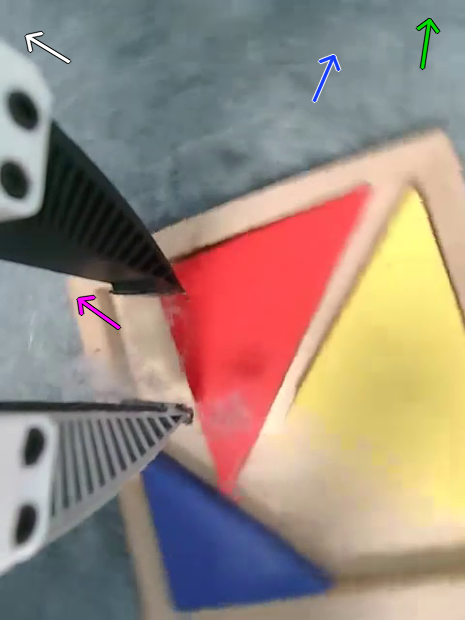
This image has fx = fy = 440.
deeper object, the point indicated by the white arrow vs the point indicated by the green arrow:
The point indicated by the white arrow.
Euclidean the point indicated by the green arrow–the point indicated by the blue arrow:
2.9 centimeters.
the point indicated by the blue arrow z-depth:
13.5 centimeters.
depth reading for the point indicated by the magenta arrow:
15.1 centimeters.
